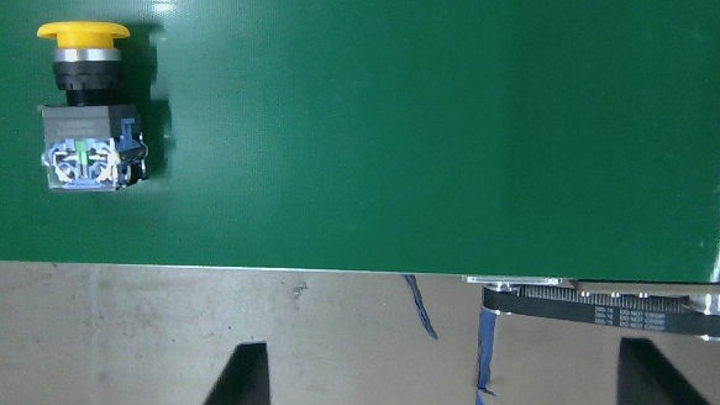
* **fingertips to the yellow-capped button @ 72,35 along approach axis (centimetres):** 11.8
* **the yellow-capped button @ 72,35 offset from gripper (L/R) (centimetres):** left 16.4
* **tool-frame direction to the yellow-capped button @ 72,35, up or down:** up
